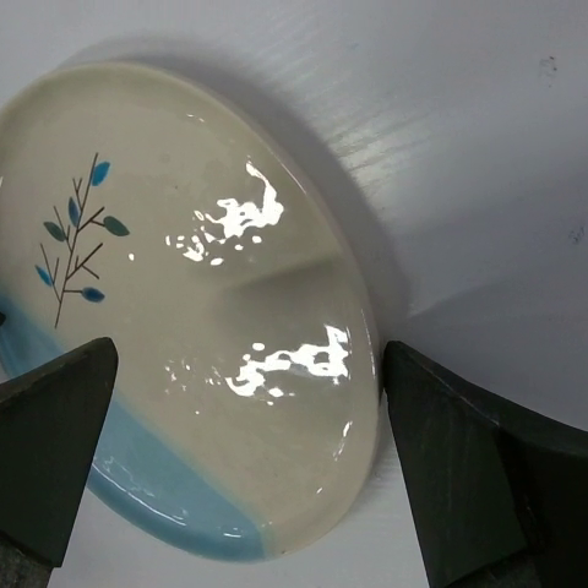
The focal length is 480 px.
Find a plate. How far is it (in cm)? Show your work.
Position in the image: (141, 219)
Endpoints: (23, 91), (336, 522)
Size in pixels = sqrt((336 - 23)^2 + (522 - 91)^2) = 533 px
Physical size ≈ 20.1 cm
Distance = focal length * physical size / size in pixels = 480 * 20.1 / 533 = 18.1 cm
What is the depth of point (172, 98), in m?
0.152
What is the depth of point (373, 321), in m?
0.146
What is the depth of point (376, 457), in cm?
16.1
